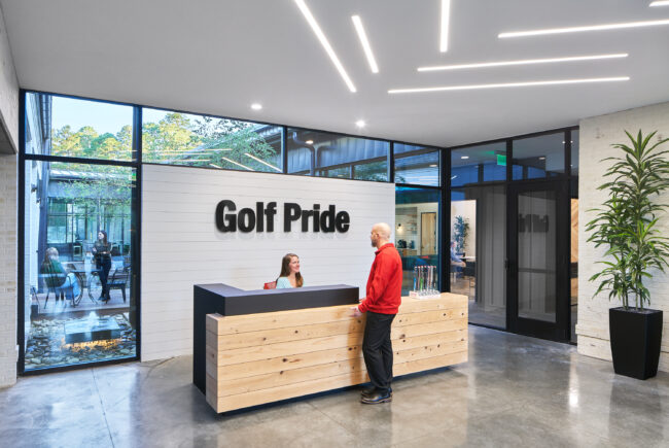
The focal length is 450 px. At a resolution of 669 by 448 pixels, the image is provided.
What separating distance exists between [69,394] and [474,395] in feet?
12.2

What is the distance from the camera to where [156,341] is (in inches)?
207

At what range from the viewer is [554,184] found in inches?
246

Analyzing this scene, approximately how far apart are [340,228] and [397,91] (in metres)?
2.50

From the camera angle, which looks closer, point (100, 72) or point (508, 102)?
point (100, 72)

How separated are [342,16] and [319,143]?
347 centimetres

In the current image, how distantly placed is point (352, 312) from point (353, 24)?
7.86ft

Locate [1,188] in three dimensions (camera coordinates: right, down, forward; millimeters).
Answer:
(-3235, -340, 4387)

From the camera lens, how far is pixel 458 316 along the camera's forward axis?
4852 millimetres

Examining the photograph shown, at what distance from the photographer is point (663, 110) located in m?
5.03

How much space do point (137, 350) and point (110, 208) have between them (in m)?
1.66

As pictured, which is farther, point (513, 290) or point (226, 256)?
point (513, 290)

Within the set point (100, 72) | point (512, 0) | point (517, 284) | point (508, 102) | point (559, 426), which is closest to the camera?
point (512, 0)

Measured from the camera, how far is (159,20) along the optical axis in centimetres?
319

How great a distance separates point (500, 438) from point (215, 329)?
7.45 ft

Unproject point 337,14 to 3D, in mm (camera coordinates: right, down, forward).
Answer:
(18, -1431, 3092)

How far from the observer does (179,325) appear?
17.7 ft

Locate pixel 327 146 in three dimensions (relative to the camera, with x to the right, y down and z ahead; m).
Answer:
(-0.10, -1.13, 6.63)

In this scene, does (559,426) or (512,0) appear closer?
(512,0)

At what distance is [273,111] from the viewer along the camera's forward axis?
554cm

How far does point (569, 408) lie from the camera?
388 centimetres

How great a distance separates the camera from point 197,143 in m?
5.64

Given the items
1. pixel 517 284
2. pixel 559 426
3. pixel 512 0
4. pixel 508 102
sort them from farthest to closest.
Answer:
1. pixel 517 284
2. pixel 508 102
3. pixel 559 426
4. pixel 512 0
